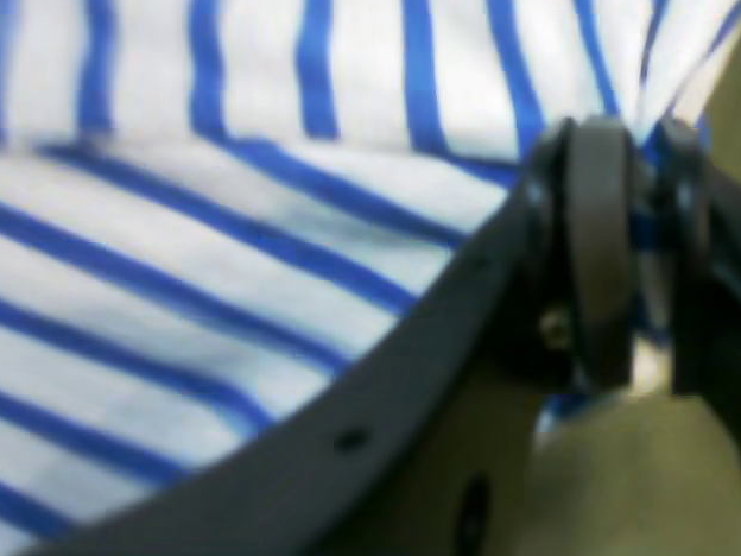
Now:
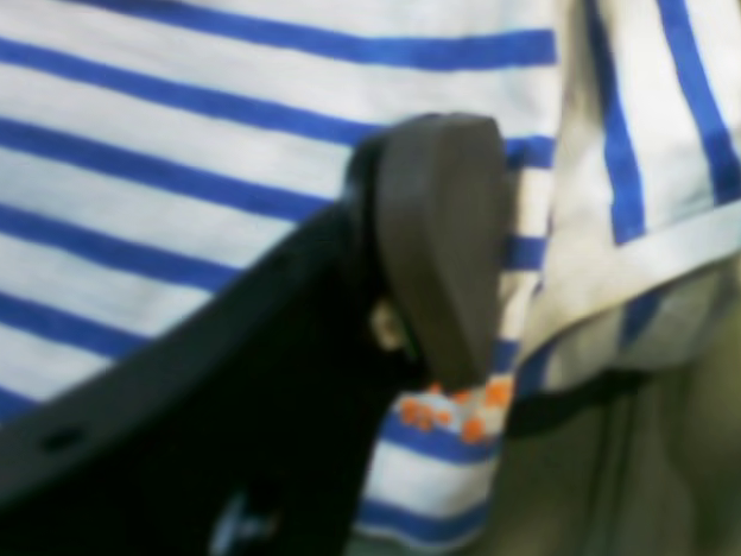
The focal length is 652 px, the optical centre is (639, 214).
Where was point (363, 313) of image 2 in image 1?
on the gripper
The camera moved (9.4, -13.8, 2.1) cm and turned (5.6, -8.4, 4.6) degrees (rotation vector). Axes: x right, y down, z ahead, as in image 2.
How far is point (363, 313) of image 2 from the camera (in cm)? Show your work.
Match in image 1: it moves with the camera, so can't triangulate
Depth ~ 8.3 cm
